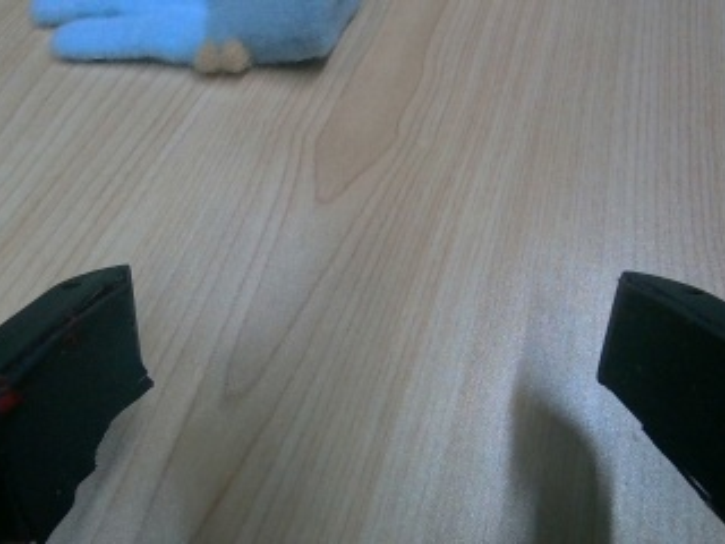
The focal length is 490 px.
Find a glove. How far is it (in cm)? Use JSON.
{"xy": [209, 35], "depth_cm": 16.5}
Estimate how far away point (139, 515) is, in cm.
9.8
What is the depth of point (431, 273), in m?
0.125
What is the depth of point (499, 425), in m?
0.105
